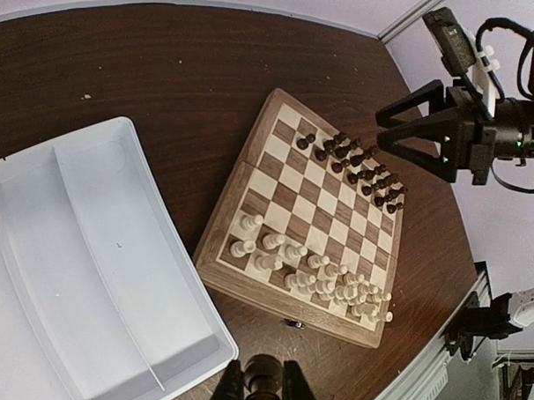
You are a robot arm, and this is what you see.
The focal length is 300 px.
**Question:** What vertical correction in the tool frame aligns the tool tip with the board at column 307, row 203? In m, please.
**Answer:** You'd move 0.047 m down.

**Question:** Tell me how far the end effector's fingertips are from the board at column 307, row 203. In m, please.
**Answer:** My estimate: 0.295 m.

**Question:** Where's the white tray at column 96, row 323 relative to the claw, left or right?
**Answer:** I'd say left.

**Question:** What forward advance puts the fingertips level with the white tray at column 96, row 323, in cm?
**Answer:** I'd say 11.9 cm.

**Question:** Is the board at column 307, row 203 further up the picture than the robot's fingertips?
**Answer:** Yes.

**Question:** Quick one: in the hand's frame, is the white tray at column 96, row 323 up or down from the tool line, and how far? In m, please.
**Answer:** Move 0.107 m down.

